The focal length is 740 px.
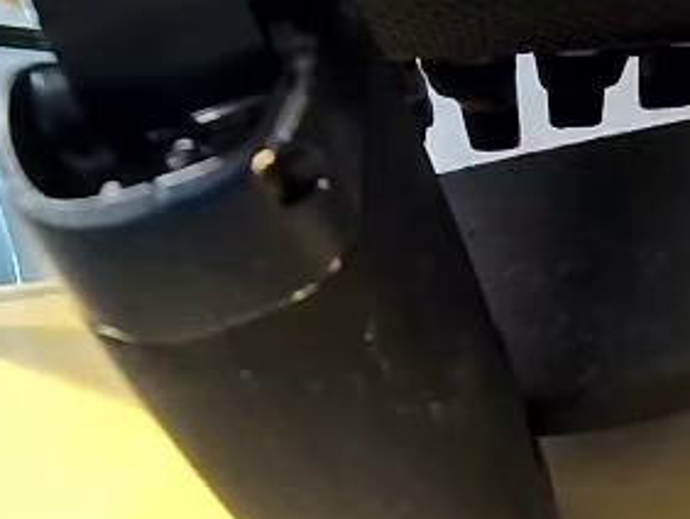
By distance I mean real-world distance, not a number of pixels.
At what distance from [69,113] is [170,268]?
0.016 metres

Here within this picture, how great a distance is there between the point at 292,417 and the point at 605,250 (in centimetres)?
7.1

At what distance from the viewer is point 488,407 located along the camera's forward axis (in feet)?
0.225

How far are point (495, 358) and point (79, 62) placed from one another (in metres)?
0.043

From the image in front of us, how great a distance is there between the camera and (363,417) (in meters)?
0.063

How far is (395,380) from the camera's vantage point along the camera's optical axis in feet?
0.205

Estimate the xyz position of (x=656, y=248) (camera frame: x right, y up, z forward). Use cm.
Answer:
(5.2, 0.2, 11.5)

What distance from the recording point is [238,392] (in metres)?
0.062

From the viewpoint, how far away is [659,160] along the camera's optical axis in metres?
0.123

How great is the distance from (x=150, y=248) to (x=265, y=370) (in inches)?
0.50

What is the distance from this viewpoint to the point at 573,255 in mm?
114

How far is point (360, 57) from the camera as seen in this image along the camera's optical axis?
0.212ft

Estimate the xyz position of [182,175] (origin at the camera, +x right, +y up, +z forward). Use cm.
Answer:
(-1.1, 0.6, 5.8)

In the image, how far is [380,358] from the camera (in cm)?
6.2

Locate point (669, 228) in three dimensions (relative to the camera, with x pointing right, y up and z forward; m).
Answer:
(0.055, 0.006, 0.117)

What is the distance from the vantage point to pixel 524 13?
0.222 feet
